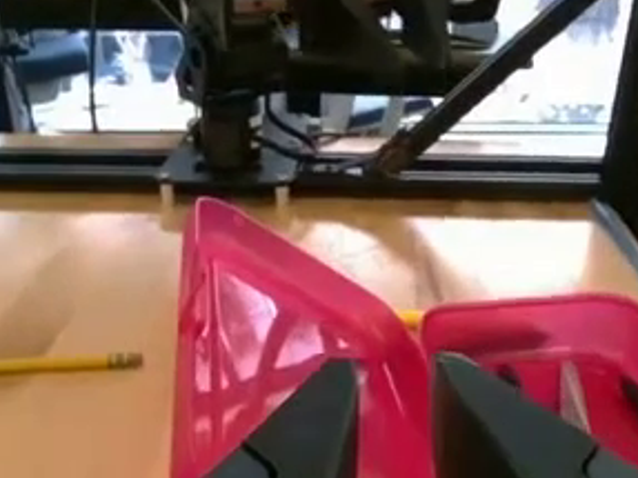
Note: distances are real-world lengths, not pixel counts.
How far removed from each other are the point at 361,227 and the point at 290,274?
0.824 feet

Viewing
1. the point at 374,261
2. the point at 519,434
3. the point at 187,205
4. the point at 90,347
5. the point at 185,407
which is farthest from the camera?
the point at 187,205

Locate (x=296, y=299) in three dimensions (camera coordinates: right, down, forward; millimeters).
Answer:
(-12, 32, 386)

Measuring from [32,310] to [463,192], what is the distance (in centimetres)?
39.1

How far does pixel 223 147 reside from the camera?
0.67 metres

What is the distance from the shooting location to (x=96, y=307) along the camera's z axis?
50.8cm

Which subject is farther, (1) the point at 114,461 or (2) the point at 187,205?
(2) the point at 187,205

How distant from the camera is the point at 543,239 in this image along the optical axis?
0.61 m

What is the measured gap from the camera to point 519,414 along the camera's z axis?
0.08m

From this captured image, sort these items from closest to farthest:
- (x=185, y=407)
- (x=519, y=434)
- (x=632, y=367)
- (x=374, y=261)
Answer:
(x=519, y=434) < (x=185, y=407) < (x=632, y=367) < (x=374, y=261)

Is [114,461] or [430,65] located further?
[430,65]

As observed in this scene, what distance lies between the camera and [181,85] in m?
0.67

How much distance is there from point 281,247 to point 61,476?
16.1cm

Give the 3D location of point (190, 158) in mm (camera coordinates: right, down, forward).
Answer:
(-130, -80, 726)

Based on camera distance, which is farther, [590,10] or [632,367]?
[590,10]

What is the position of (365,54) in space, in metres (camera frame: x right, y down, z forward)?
(0.027, -0.108, 0.425)

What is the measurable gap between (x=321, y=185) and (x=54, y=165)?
27.5 centimetres

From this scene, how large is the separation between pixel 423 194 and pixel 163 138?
0.32 meters

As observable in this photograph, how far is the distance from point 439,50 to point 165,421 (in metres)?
0.26

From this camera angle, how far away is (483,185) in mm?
672

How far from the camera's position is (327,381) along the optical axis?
9.5cm

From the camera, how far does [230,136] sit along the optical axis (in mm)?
665

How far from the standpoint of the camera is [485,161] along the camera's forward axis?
709 millimetres
